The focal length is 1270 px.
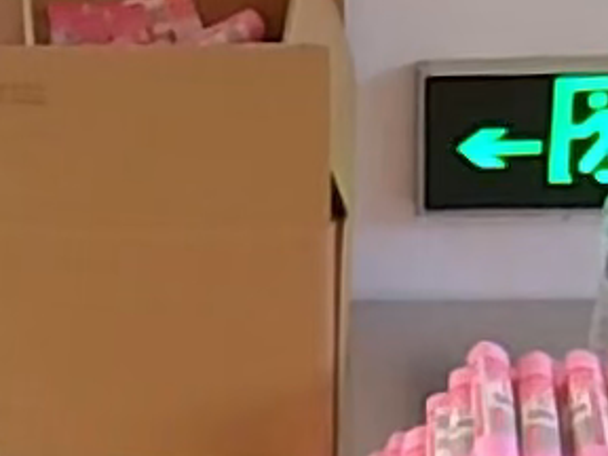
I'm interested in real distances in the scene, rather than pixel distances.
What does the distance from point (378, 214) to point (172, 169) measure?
395 millimetres

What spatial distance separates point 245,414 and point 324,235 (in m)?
0.177

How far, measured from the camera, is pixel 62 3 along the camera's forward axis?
1.140m

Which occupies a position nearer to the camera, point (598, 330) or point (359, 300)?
point (598, 330)

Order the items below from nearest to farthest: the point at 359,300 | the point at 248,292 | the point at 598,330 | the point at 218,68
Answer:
the point at 218,68 < the point at 248,292 < the point at 598,330 < the point at 359,300

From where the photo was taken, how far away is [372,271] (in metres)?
1.278

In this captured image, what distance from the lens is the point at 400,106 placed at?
1.211 m

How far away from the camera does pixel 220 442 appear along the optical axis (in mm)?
1033

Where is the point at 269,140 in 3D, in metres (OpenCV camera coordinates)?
(-0.024, -0.061, 0.885)

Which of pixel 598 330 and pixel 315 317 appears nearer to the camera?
pixel 315 317

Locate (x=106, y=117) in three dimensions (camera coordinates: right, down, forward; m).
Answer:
(-0.137, -0.077, 0.875)

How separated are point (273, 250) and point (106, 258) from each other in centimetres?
12.6

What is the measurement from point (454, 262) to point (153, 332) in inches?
15.43

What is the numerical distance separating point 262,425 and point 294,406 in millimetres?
31

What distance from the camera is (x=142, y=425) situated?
40.40 inches

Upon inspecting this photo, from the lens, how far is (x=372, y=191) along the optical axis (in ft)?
4.091

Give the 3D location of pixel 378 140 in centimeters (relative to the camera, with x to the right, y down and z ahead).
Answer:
(7.1, -8.4, 122.6)

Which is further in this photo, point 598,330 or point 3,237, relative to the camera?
point 598,330

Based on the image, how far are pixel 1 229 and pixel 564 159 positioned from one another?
0.546 meters

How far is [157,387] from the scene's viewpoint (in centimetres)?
100.8

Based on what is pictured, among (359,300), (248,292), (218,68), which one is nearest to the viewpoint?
(218,68)

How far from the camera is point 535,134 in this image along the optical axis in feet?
3.945

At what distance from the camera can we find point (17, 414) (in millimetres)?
1038
